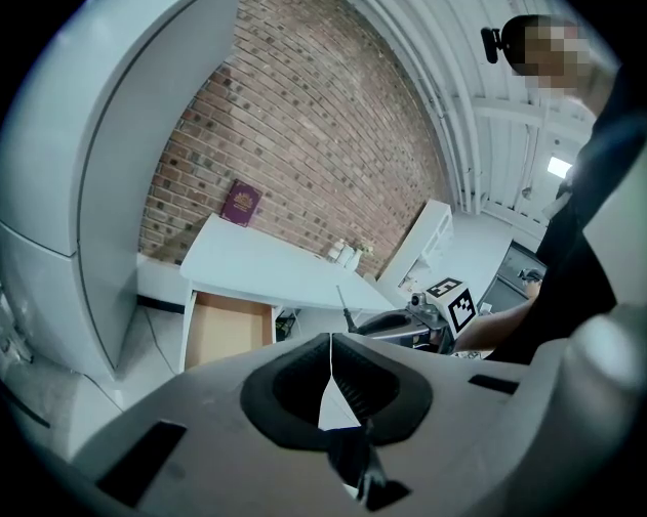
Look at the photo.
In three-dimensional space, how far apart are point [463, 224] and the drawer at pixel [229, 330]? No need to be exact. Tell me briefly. About 340 cm, straight-line.
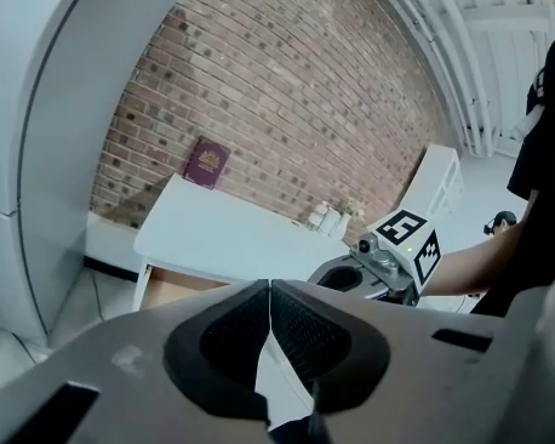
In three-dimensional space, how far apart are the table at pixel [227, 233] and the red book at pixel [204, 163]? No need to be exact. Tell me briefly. About 39 cm, straight-line.
